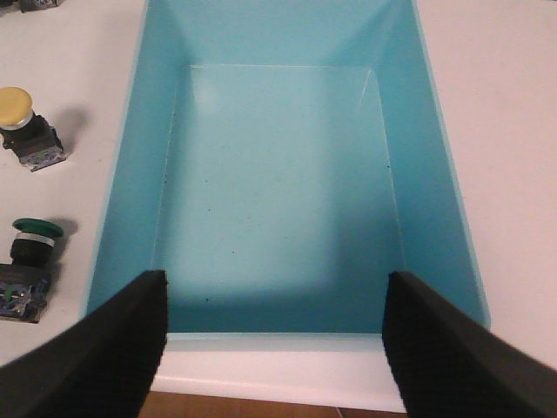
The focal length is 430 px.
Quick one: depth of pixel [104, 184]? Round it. About 40 cm.
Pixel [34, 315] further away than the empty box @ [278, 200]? No.
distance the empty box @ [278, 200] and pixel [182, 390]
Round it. About 17 cm.
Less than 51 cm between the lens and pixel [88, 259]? Yes.
